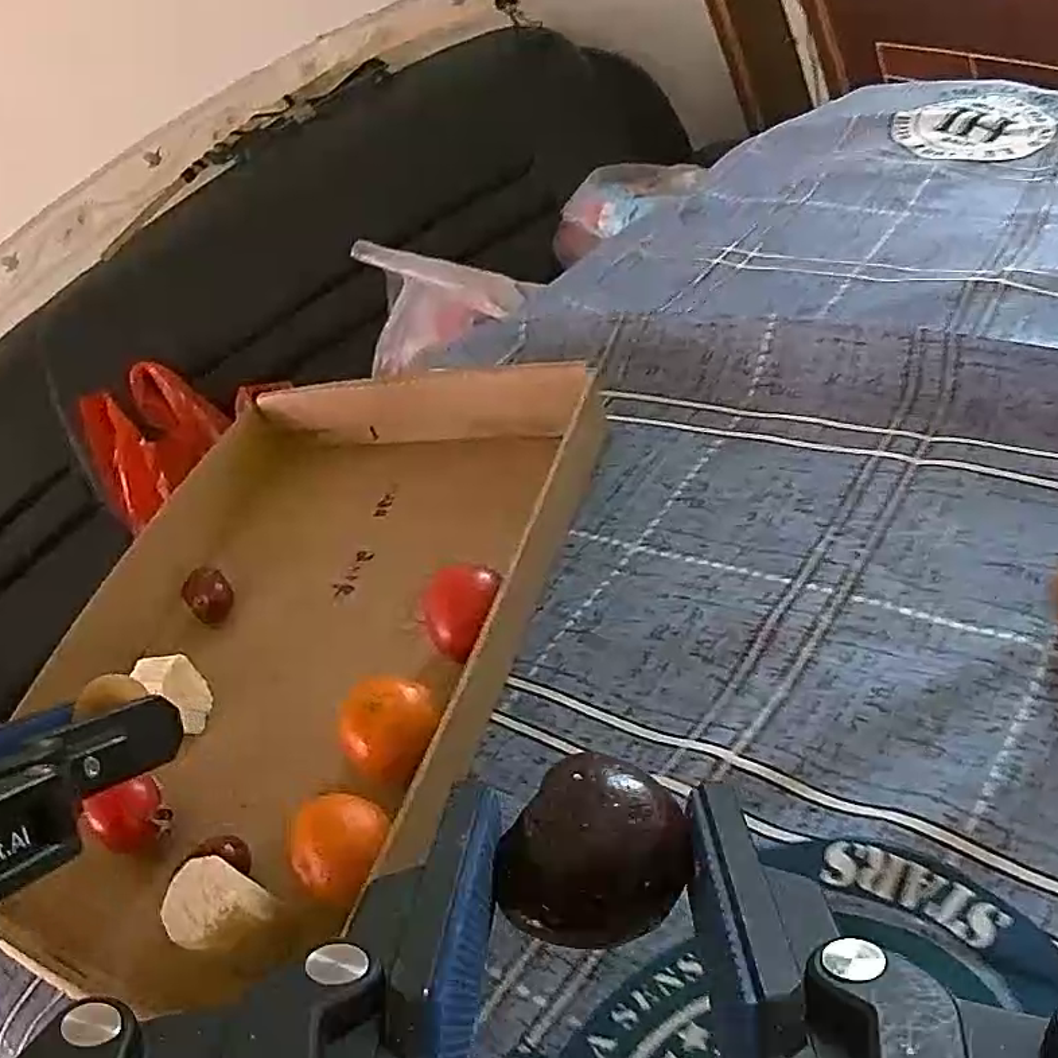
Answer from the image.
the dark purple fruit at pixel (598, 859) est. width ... 24 millimetres
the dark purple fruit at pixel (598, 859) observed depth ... 106 millimetres
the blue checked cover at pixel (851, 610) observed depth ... 257 millimetres
